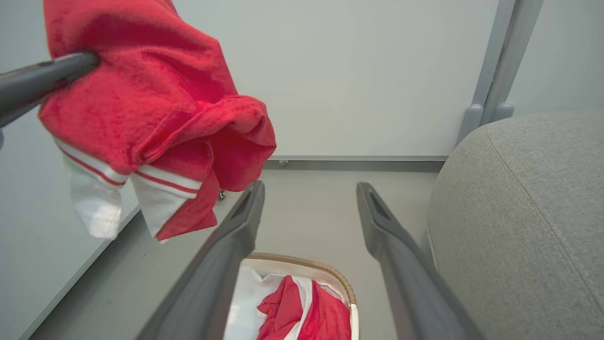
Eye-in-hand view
which nearer the basket or the surface at (418, 181) = the basket
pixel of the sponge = not in view
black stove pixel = not in frame
held garment (x, y) = (142, 94)
